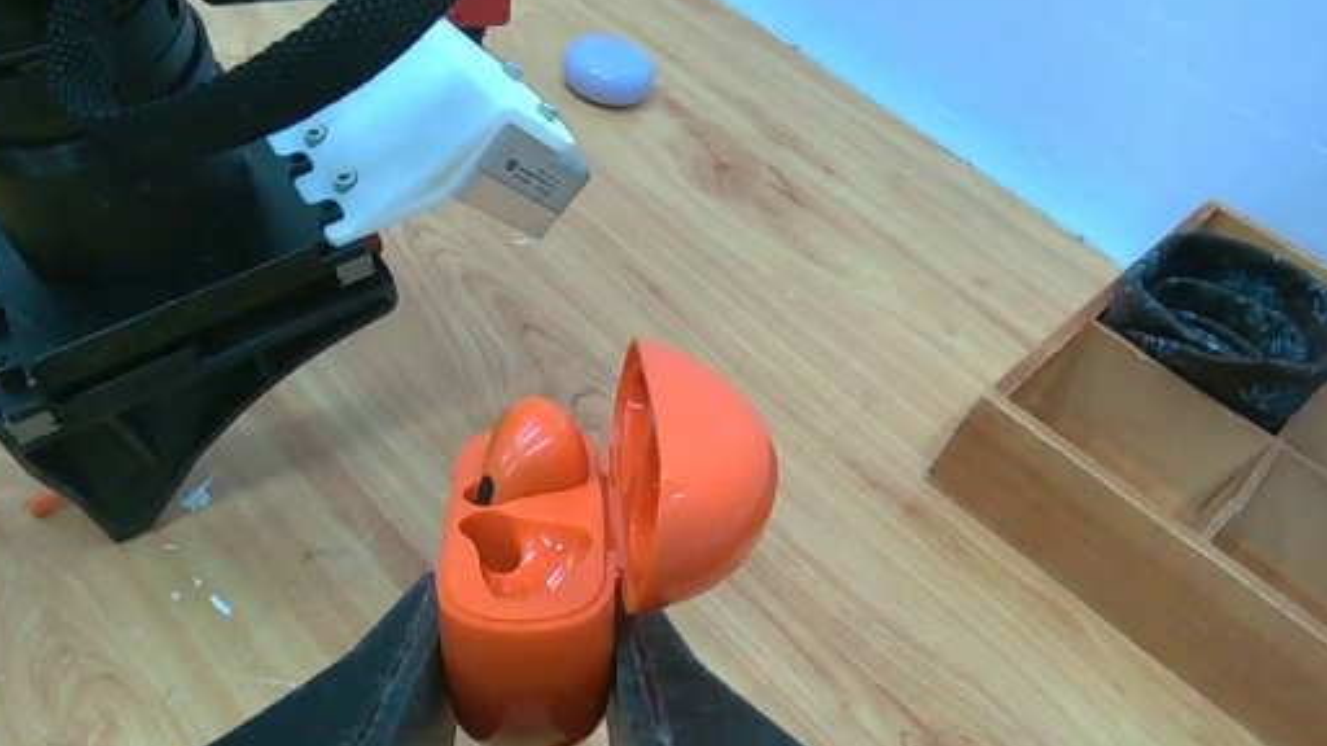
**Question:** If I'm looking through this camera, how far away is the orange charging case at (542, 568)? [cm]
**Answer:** approx. 11.5 cm

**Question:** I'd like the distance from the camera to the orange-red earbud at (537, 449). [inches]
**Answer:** approx. 5.1 in

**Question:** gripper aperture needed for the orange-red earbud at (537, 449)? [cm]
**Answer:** approx. 1.2 cm

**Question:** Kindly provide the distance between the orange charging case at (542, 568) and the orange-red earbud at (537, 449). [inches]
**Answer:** approx. 0.8 in

